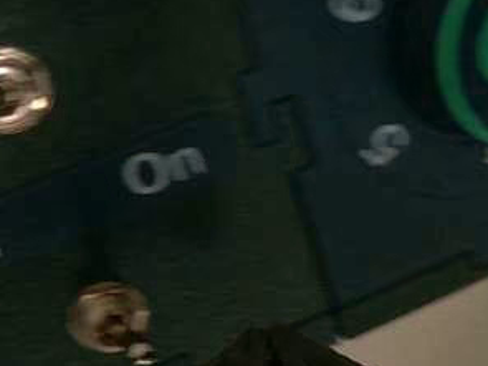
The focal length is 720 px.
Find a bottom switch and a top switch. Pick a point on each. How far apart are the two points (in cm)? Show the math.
Bottom switch: pixel (108, 318), depth: about 15.9 cm
Top switch: pixel (4, 91), depth: about 14.0 cm
Difference across the image: about 5.0 cm
Depth difference = 15.9 - 14.0 = 1.9 cm
Straight-line distance = sqrt(difference across the image^2 + depth difference^2) = sqrt(5.0^2 + 1.9^2) = 5.3 cm
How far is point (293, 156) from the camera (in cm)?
16.0
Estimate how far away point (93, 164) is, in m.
0.150
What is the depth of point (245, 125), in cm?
15.5
